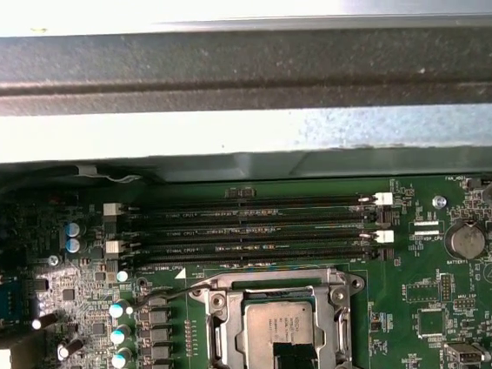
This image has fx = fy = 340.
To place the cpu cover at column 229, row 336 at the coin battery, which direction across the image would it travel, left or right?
Right
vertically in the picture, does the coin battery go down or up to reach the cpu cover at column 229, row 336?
Down
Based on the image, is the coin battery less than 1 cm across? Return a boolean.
False
